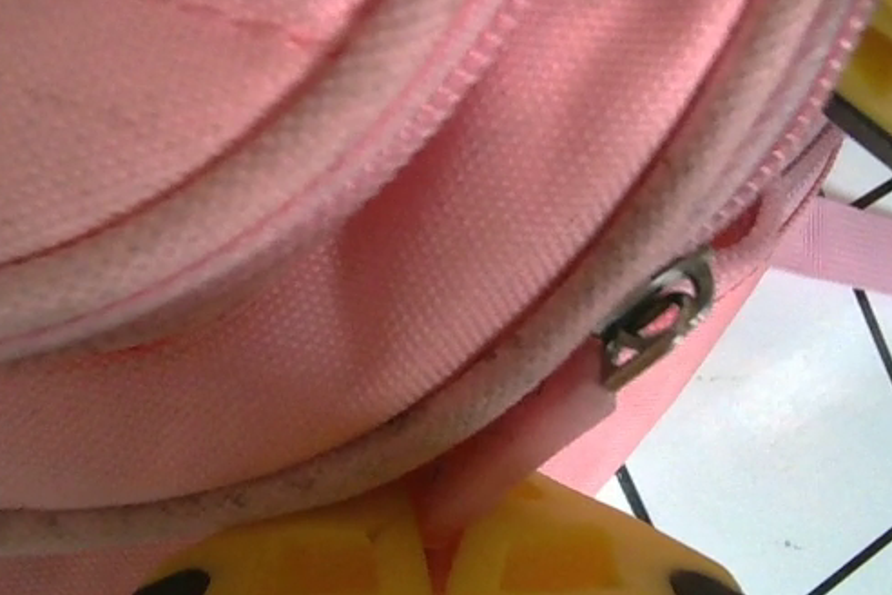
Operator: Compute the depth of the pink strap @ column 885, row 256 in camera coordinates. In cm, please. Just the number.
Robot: 23.0
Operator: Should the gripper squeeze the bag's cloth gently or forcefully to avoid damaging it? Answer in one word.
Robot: Gently
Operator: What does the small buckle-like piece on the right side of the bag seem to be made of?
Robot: Shiny metal
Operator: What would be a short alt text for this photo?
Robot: Close-up of a pink zippered bag
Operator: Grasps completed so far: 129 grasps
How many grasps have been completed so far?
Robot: 129 grasps
